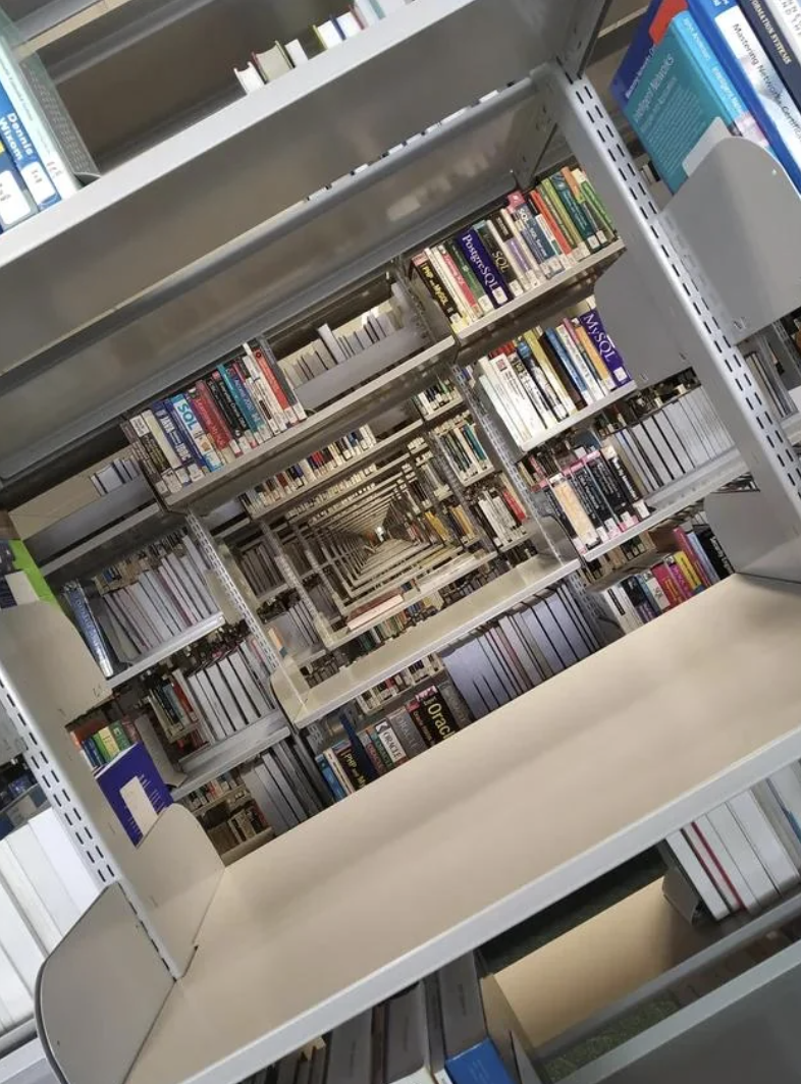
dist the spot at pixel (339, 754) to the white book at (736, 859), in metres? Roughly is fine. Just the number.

1.5

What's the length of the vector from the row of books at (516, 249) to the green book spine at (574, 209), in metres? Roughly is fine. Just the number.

0.2

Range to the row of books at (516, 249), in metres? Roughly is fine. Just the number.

3.2

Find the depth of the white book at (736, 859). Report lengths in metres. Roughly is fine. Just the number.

2.2

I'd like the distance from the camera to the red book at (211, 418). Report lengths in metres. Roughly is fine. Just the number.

3.2

